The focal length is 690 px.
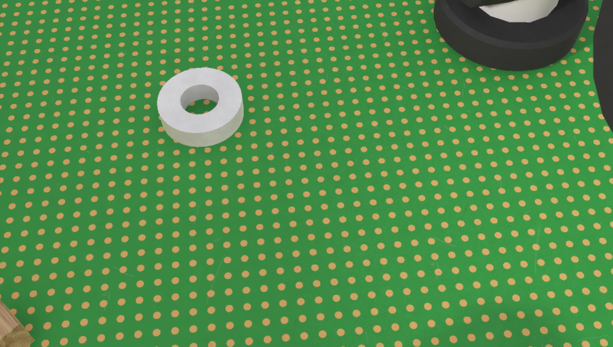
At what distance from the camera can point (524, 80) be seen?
60.1 cm

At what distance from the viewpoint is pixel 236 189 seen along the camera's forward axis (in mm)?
541

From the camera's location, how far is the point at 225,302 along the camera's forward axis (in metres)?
0.489

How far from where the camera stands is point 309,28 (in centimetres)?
63.8

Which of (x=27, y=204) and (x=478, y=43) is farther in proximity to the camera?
(x=478, y=43)

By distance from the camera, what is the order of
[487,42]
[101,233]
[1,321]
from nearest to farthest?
1. [1,321]
2. [101,233]
3. [487,42]

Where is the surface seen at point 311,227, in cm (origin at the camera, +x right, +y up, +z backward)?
(0.4, -4.1, -52.2)

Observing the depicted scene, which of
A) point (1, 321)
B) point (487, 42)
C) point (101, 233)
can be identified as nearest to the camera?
point (1, 321)

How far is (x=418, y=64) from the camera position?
2.008 ft

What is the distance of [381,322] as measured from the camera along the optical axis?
1.573ft

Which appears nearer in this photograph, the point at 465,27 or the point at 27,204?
the point at 27,204

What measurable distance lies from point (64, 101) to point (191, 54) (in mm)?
117

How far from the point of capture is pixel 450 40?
0.613 metres

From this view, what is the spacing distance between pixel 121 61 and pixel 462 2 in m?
0.307

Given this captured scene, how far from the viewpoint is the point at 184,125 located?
0.553 metres

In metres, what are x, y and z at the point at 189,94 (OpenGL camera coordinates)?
(-0.099, 0.067, -0.580)

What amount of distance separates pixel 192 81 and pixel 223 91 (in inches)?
1.15

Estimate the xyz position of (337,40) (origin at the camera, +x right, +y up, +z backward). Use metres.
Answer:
(0.028, 0.121, -0.629)

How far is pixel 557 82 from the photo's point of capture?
1.967 feet

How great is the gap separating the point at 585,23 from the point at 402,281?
32.2cm

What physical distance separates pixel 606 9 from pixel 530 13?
226mm

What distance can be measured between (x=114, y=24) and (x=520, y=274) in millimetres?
422
